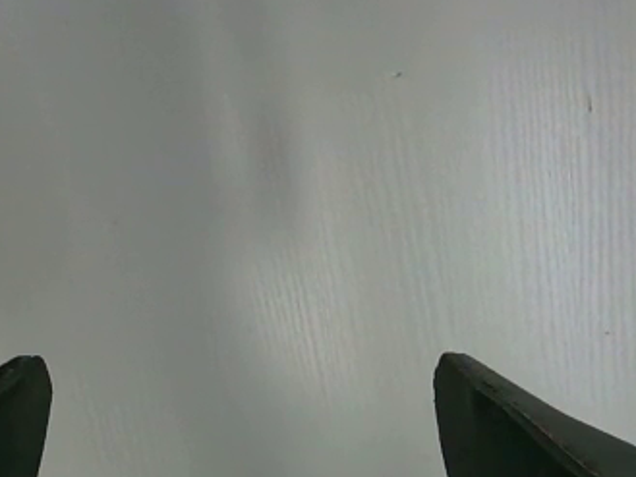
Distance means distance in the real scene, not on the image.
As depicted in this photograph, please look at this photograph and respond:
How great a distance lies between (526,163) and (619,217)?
51 mm

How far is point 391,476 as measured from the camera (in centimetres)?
36.2

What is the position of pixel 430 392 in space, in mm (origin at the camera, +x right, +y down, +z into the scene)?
(52, 73, 358)

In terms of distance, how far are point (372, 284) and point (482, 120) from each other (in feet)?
0.28

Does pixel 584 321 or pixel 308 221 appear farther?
pixel 584 321

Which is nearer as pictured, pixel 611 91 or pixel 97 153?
pixel 97 153

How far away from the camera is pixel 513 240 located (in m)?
0.35

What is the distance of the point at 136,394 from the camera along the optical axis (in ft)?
1.11

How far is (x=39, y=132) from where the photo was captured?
31.4 cm

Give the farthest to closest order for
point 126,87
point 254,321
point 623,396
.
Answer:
point 623,396, point 254,321, point 126,87

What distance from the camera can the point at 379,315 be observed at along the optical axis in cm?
34.8

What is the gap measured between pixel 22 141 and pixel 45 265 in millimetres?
55

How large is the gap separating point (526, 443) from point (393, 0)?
25.7cm

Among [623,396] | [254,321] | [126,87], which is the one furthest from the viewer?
[623,396]

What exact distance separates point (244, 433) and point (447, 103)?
6.87 inches

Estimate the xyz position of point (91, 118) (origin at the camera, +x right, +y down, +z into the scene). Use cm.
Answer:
(-9.7, -5.1, 31.6)

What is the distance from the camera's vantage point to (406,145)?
33.7cm

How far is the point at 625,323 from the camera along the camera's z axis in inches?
14.38

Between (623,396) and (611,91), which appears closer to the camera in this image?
(611,91)

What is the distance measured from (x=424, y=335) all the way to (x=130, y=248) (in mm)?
139

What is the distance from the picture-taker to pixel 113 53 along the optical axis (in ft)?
1.03

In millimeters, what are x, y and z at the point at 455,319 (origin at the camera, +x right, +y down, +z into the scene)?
(62, 37, 354)

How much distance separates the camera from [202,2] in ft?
1.03
